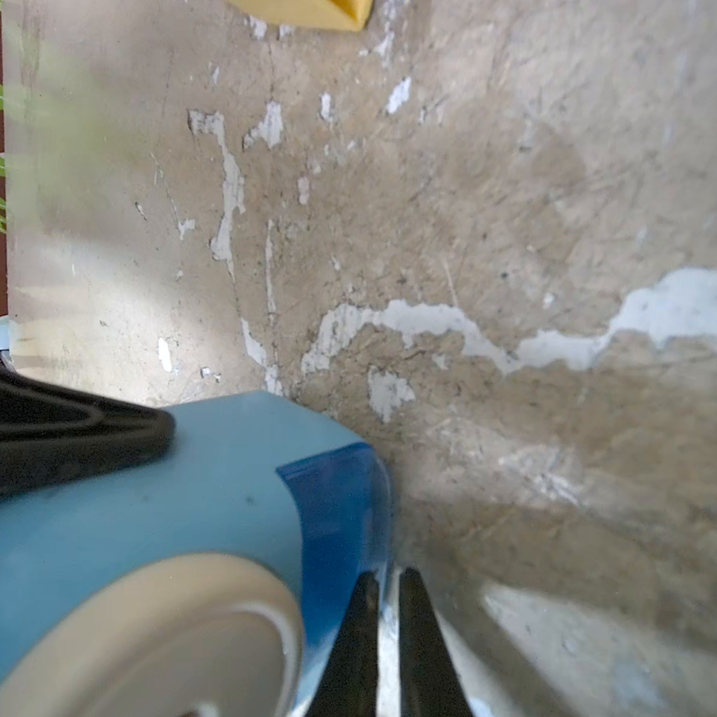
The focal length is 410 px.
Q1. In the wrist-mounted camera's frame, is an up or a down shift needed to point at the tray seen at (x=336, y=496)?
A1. up

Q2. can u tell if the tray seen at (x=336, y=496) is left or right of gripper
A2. left

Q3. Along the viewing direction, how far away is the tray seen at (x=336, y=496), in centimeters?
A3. 9.2

